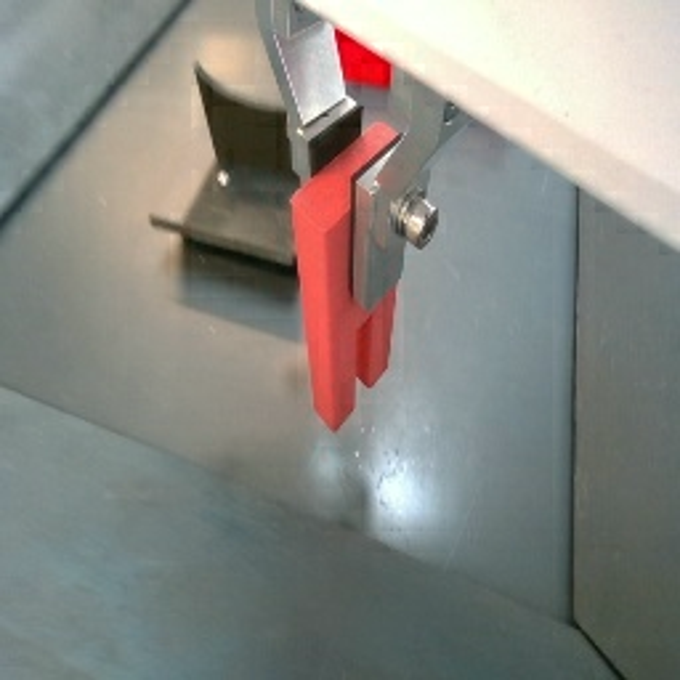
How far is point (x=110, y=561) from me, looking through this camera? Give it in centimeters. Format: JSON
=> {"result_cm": 18.7}
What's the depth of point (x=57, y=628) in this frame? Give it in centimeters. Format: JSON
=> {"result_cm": 15.6}
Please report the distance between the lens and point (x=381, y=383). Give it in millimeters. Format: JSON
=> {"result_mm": 293}
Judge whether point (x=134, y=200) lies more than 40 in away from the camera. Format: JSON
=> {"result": false}
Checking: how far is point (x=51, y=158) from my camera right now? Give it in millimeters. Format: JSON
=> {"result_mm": 419}
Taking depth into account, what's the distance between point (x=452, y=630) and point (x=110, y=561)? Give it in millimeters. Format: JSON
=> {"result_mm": 161}
